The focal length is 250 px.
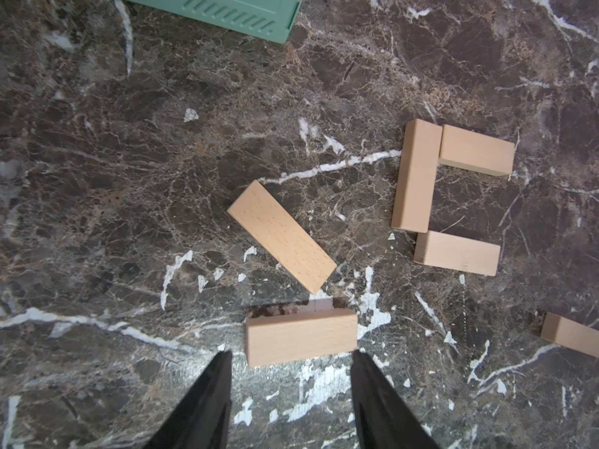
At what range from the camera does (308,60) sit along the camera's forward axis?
0.199 meters

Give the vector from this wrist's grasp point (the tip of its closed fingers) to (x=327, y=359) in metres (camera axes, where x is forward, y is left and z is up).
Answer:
(0.122, -0.026, -0.058)

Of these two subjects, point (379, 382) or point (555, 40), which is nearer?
point (379, 382)

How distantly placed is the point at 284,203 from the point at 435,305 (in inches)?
7.00

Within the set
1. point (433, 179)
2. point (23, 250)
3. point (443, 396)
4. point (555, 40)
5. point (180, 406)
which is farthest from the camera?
point (555, 40)

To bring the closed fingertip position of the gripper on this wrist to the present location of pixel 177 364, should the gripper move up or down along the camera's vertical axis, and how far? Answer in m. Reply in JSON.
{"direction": "down", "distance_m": 0.045}

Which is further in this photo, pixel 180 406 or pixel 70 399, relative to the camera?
pixel 70 399

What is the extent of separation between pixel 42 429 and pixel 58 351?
0.047 meters

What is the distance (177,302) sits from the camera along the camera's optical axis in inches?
7.01

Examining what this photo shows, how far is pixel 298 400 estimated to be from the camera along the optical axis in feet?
0.692

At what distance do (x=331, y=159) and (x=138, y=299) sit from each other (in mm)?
173

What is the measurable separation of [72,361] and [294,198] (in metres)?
0.181

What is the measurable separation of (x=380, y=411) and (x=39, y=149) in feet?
0.715

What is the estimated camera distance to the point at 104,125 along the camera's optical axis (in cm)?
16.0

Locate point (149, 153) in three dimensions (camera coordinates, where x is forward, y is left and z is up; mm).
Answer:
(169, 102, 45)

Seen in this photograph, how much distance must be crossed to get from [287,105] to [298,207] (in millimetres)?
75

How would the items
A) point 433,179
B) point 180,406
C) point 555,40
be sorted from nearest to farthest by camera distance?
point 180,406 → point 433,179 → point 555,40

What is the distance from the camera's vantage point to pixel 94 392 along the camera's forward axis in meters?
0.165

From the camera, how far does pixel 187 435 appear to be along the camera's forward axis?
0.195 feet

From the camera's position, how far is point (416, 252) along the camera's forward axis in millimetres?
236

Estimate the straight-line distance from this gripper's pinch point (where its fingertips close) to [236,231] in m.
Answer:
0.114

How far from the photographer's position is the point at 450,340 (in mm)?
258

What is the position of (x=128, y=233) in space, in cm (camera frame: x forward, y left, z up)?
(16.7, 11.5, -0.6)

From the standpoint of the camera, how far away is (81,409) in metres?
0.163

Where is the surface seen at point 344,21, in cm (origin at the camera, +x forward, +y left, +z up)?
(20.7, -3.7, 15.6)

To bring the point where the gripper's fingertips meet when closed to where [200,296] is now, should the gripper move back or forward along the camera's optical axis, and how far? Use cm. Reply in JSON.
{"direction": "forward", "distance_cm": 8.8}
